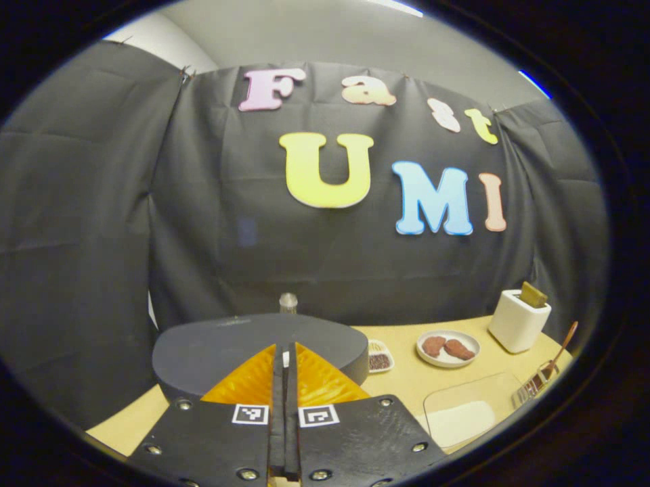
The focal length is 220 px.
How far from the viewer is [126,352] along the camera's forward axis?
45.3 centimetres

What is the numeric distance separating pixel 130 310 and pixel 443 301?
127.5 cm

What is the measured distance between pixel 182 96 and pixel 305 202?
928 millimetres

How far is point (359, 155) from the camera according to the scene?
75.2cm

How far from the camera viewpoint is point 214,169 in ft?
2.369

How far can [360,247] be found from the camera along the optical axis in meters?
0.770

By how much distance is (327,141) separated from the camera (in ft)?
2.462

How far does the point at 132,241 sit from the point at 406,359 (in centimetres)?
100.9

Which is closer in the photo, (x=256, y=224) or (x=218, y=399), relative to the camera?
(x=218, y=399)

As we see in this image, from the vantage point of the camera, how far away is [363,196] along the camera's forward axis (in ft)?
2.485

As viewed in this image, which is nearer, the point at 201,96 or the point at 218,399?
the point at 218,399

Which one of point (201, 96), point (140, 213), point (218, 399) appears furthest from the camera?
point (201, 96)

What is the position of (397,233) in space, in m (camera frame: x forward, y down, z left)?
(0.777, -0.041, -0.271)

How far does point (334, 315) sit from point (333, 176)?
59.0 centimetres

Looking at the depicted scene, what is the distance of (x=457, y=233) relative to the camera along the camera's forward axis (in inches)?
31.29

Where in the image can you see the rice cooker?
[233,345]

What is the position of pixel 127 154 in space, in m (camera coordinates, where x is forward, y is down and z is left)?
(0.492, -0.400, 0.724)

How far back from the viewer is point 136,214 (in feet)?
1.926
